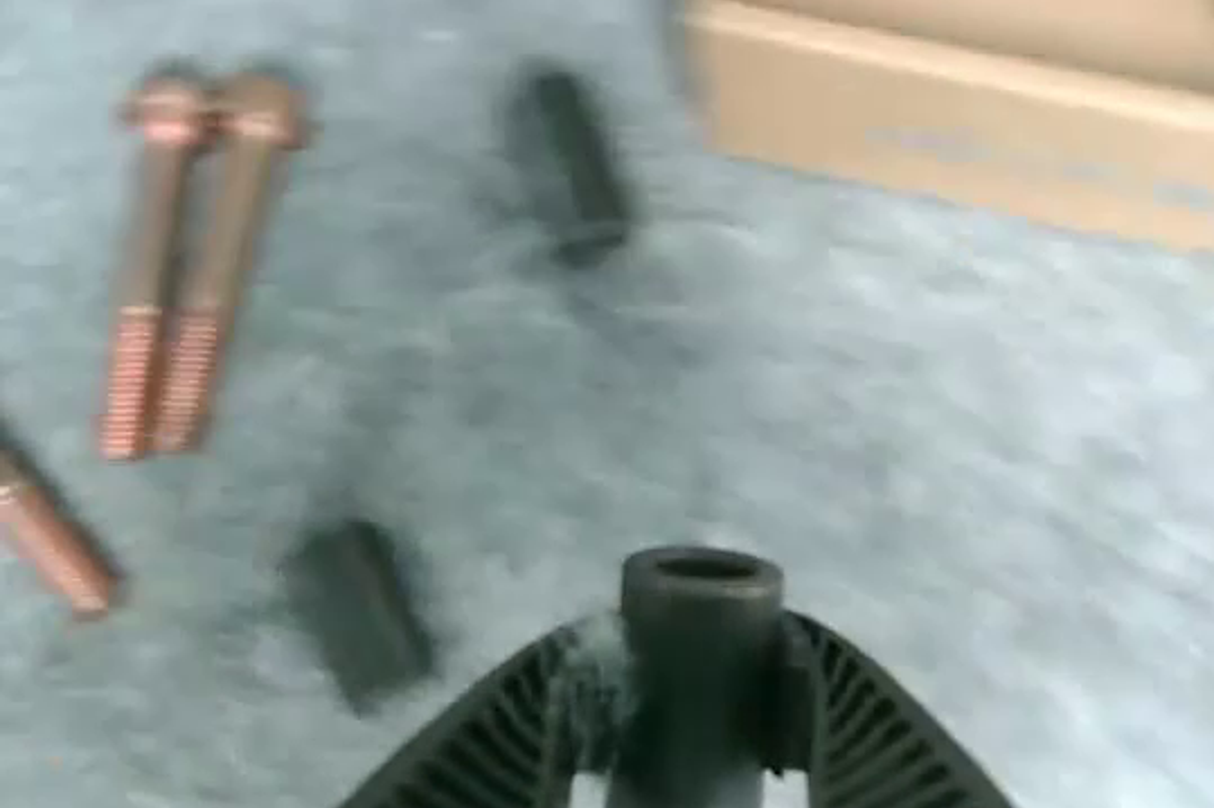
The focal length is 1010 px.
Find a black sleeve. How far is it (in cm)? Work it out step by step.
Location: (694, 721)
Opposite edges: (628, 713), (791, 725)
Apparent size = √((791 - 628)² + (725 - 713)²) = 163 px
Physical size ≈ 1.9 cm
Distance = focal length × physical size / apparent size = 1010 × 1.9 / 163 = 11.8 cm
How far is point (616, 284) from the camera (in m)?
0.21
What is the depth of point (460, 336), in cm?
20.5
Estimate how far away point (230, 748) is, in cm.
19.6
